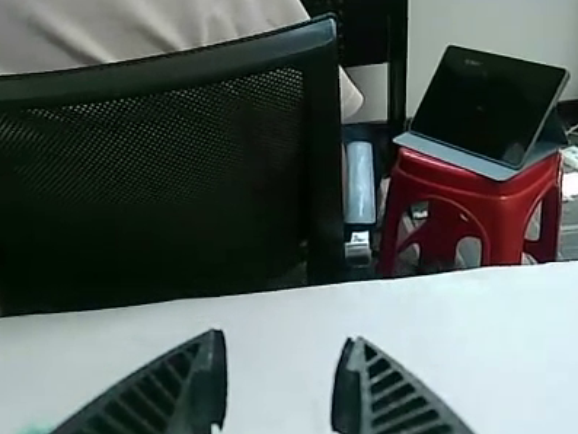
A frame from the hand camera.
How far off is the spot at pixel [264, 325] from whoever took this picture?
~41.1 centimetres
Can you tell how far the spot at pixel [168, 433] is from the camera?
~10.2 centimetres
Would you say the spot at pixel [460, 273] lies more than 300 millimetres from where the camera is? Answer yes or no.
yes
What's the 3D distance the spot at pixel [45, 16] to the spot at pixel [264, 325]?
~28.5 centimetres
